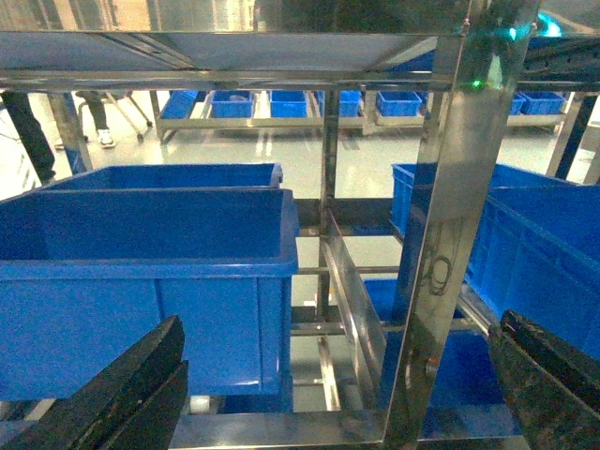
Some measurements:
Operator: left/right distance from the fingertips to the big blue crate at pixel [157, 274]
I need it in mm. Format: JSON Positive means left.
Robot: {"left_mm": 152}
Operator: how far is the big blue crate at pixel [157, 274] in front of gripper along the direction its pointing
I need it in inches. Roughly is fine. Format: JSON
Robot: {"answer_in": 9}
